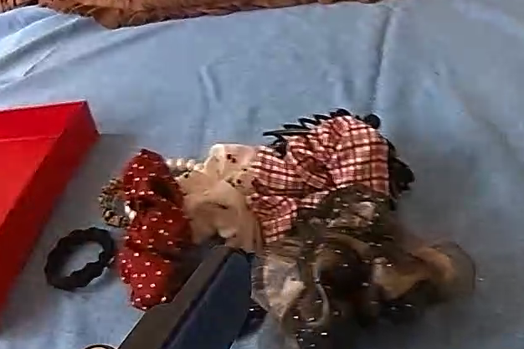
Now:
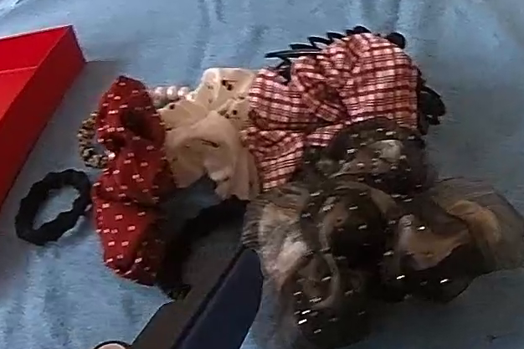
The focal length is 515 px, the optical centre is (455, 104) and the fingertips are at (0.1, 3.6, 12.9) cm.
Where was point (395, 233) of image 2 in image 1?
[369, 270]
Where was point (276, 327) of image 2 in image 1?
out of view
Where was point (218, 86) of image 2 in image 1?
[224, 159]
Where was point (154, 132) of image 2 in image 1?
[175, 196]
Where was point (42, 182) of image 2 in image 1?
[67, 237]
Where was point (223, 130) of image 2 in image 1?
[230, 196]
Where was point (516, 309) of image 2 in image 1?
[471, 333]
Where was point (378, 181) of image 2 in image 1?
[358, 233]
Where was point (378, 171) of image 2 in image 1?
[358, 225]
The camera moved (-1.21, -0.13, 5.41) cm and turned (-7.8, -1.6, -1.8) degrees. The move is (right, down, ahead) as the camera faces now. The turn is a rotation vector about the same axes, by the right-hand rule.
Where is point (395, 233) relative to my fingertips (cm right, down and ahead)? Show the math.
In image 1: (369, 270)
Lens distortion: too large to triangulate
Depth ≈ 16.2 cm
Right of the camera ≈ -2.0 cm
Down from the camera ≈ 4.2 cm
Offset = (right, down, depth) − fingertips = (-2.0, 4.2, 16.2) − (0.1, 3.6, 12.9) = (-2.1, 0.6, 3.3) cm
Between the fingers? no
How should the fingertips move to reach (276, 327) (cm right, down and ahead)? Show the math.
In image 1: out of view, so can't triangulate
Depth ≈ 16.8 cm
Right of the camera ≈ -6.6 cm
Down from the camera ≈ 8.2 cm
Offset = (right, down, depth) − fingertips = (-6.6, 8.2, 16.8) − (0.1, 3.6, 12.9) = (-6.7, 4.6, 3.9) cm
Between the fingers? no
